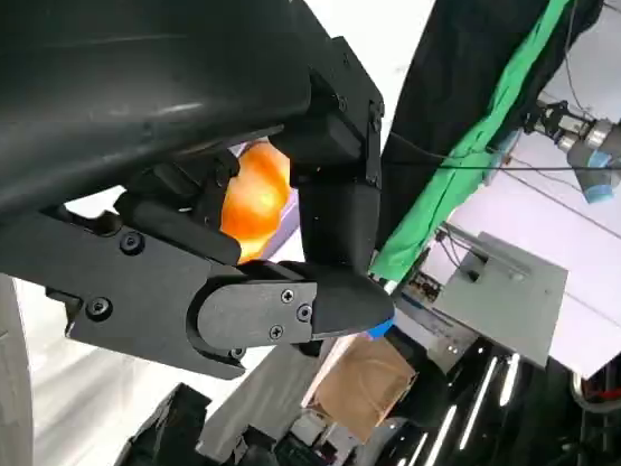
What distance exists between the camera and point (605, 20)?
1.689 m

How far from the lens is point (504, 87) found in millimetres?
760

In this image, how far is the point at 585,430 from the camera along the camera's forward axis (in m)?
3.623

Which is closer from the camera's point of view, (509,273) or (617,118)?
(509,273)

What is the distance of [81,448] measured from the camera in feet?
1.251

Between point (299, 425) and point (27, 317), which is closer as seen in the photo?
point (27, 317)

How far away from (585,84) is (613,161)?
88.4 cm

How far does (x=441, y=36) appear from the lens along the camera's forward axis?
75.8 cm

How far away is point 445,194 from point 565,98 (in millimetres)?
1301

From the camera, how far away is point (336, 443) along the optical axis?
6388 millimetres

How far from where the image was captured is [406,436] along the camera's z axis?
5795 mm

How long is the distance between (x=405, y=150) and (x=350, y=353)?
810 millimetres

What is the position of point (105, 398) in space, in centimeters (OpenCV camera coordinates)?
(-17.2, 13.9, 37.0)

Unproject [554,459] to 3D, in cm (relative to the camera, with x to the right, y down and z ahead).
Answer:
(207.9, 194.1, 368.5)

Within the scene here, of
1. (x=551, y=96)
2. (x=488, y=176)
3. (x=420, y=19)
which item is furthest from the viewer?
(x=551, y=96)

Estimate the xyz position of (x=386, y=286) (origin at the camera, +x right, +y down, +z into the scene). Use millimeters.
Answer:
(188, 132, 1090)

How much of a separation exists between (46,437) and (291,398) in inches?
231.00

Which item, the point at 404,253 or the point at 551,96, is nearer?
the point at 404,253

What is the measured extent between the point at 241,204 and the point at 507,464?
16.361ft

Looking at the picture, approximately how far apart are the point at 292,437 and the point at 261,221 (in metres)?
7.109

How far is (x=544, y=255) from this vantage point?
207.8 centimetres

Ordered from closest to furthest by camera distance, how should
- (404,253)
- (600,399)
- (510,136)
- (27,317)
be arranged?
(27,317), (404,253), (510,136), (600,399)

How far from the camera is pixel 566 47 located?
99.8cm
